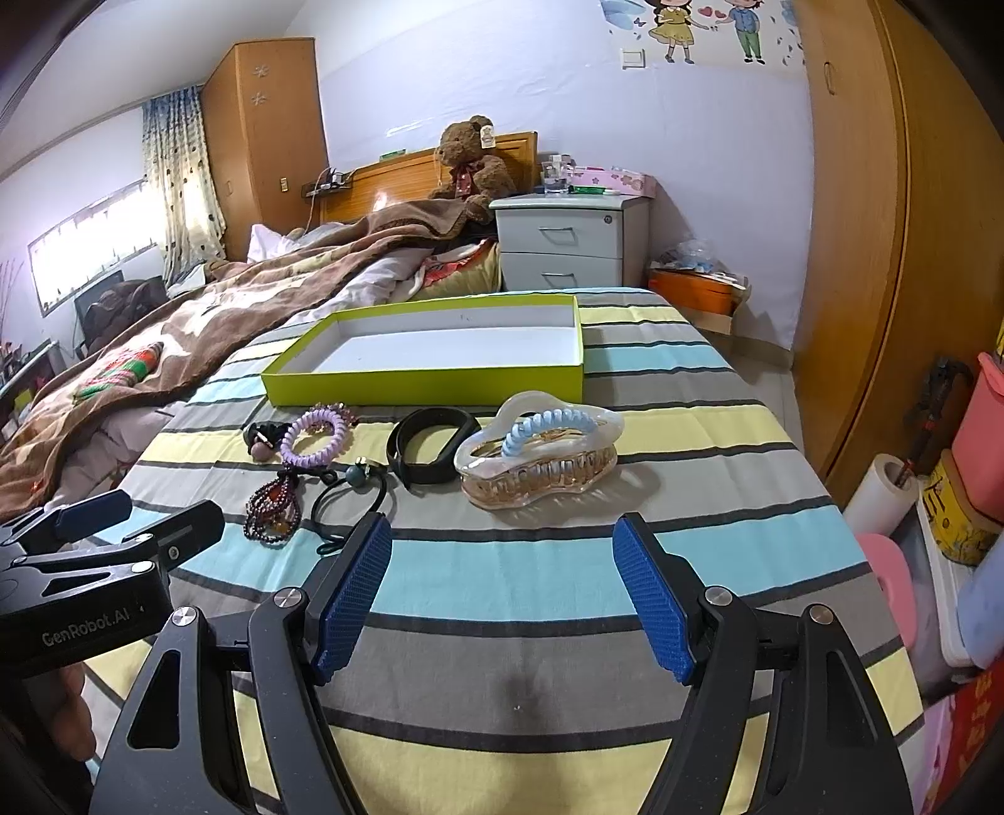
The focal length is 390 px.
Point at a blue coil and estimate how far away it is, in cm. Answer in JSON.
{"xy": [563, 417], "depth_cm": 18.1}
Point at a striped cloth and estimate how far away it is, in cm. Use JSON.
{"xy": [503, 680], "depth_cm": 12.7}
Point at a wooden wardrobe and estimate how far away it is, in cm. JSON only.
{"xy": [280, 148], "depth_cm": 155.4}
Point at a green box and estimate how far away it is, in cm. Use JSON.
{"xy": [486, 349], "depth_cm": 35.3}
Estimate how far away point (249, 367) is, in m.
0.406
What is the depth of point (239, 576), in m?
0.169
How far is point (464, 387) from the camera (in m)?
0.271
